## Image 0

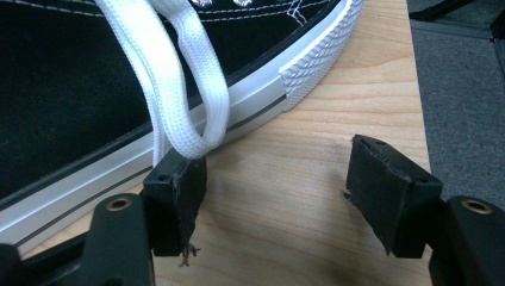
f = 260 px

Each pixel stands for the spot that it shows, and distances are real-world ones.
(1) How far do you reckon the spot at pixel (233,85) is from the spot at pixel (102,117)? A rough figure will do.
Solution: 7 centimetres
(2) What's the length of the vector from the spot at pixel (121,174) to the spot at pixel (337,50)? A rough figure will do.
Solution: 13 centimetres
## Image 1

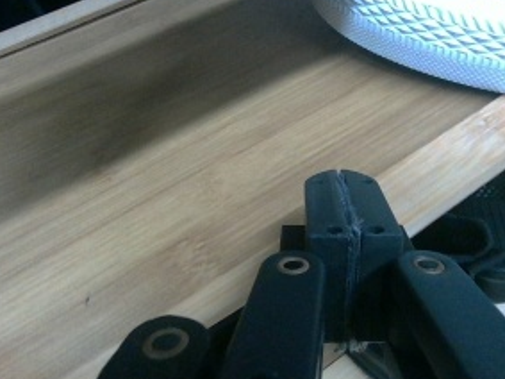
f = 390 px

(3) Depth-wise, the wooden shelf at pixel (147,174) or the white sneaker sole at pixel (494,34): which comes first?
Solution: the white sneaker sole
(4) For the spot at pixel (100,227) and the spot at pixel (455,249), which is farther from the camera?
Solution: the spot at pixel (455,249)
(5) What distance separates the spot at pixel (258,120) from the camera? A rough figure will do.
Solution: 15 centimetres
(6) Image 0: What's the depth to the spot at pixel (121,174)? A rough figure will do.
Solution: 13 centimetres
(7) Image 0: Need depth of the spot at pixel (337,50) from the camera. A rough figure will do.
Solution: 15 centimetres
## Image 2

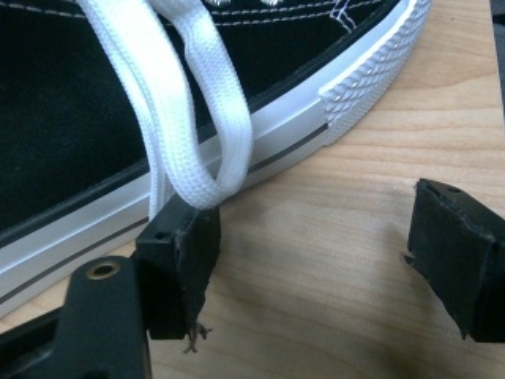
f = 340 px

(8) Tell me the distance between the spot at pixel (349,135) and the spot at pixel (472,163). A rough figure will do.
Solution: 5 centimetres
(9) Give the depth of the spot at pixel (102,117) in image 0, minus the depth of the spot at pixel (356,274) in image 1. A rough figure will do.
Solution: 6 centimetres
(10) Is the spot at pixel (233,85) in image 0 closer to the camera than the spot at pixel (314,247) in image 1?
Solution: no
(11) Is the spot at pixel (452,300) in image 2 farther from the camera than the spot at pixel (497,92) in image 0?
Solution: no
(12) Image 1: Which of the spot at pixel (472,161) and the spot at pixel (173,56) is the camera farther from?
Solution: the spot at pixel (173,56)
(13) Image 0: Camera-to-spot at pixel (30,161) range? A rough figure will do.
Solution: 12 centimetres
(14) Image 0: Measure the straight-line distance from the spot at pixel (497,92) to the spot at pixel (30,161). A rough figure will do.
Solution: 122 centimetres
